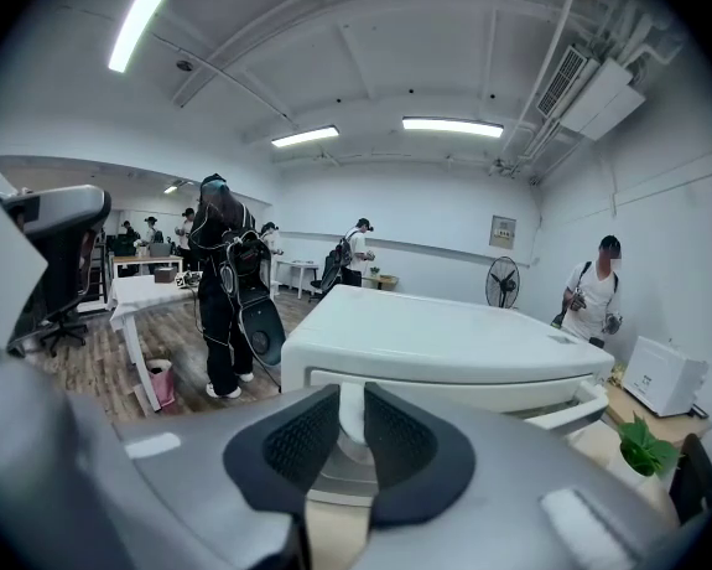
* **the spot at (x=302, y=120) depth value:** 268.5cm.
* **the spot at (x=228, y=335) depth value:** 106.6cm.
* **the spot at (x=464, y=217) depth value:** 320.8cm.
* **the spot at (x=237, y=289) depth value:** 94.5cm.
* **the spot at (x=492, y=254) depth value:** 313.6cm.
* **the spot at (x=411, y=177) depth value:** 341.4cm.
